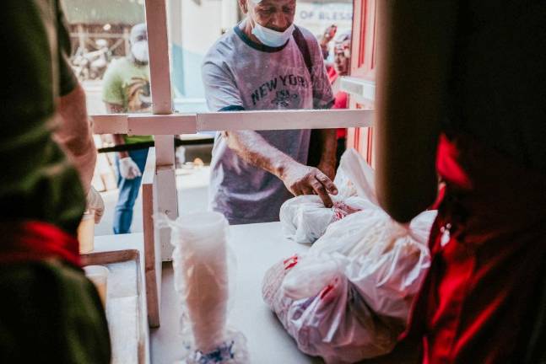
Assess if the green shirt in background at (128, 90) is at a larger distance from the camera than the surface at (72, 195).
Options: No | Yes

Yes

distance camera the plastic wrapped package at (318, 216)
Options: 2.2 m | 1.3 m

2.2 m

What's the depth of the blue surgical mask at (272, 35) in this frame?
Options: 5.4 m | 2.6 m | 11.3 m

2.6 m

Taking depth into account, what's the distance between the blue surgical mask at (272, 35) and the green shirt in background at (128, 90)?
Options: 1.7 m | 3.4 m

1.7 m

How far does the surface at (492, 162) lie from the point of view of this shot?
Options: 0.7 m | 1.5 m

1.5 m

